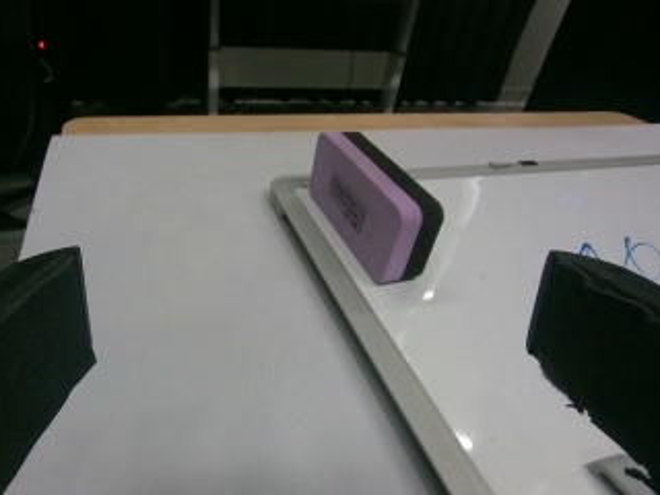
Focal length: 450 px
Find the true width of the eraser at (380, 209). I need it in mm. 55 mm
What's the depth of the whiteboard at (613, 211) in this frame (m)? 0.356 m
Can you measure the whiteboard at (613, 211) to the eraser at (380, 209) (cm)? 24.2 cm
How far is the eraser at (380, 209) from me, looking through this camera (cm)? 24.6 cm
